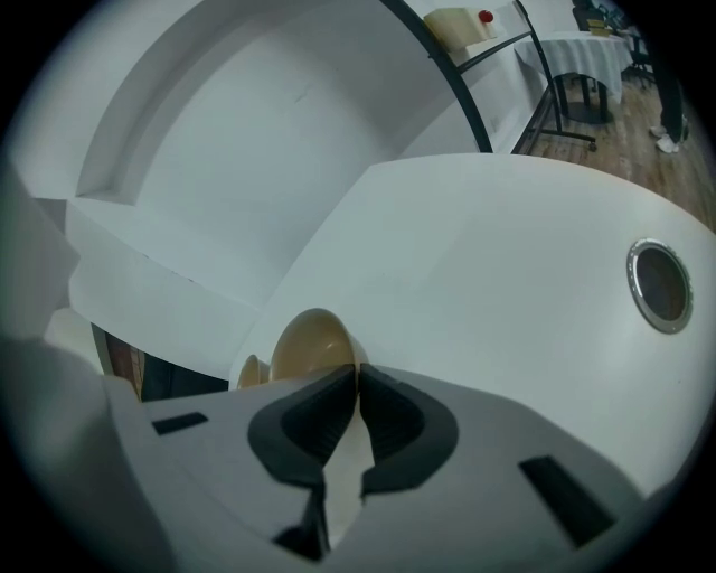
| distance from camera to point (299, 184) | 486mm |
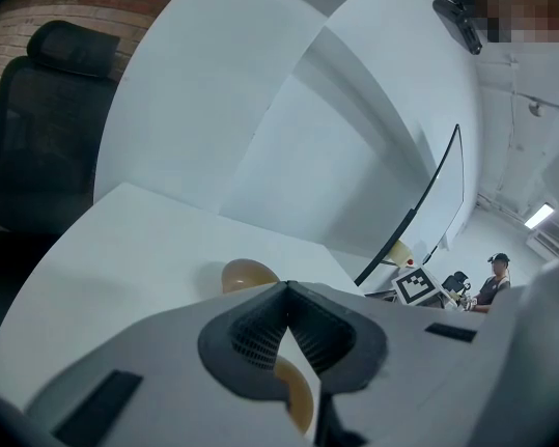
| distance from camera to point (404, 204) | 1128mm |
